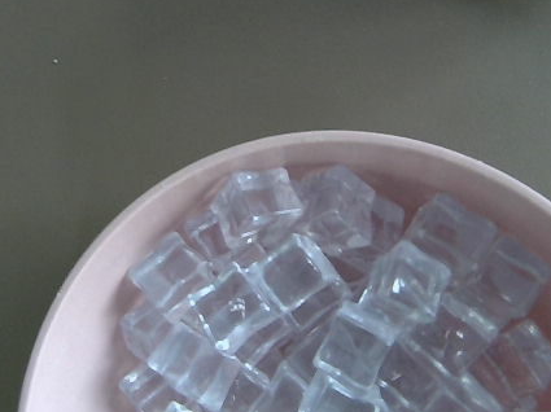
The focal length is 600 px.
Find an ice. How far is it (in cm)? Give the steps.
Position in the image: (173, 271)
Edge pixels: (147, 296), (194, 252)
Apparent span = sqrt((194 - 147)**2 + (296 - 252)**2) = 64 px
Real span ~ 2.4 cm
Distance from the camera = focal length * real span / apparent span = 600 * 2.4 / 64 = 22.5 cm
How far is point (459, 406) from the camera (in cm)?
21.5
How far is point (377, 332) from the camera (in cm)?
21.1
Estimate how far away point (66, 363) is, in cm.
20.5
